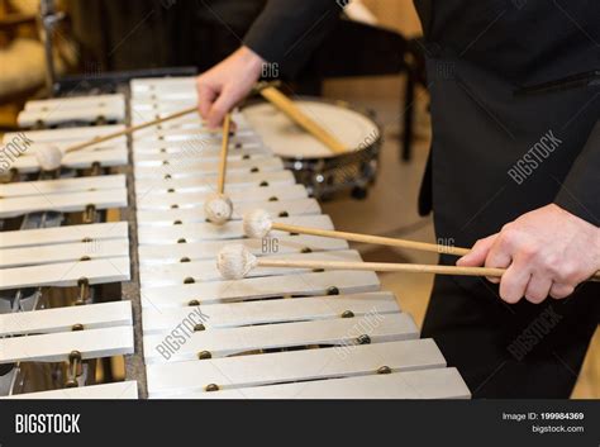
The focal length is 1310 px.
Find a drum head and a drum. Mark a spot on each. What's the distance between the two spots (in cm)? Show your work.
Drum head: pixel (301, 138), depth: about 276.9 cm
Drum: pixel (315, 153), depth: about 268.0 cm
Gap in the image plane: about 4.7 cm
Depth gap = 276.9 - 268.0 = 8.9 cm
Total distance = sqrt(gap in the image plane^2 + depth gap^2) = sqrt(4.7^2 + 8.9^2) = 10.1 cm
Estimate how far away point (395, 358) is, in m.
1.587
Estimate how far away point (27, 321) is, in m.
1.654
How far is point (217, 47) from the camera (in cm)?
331.4
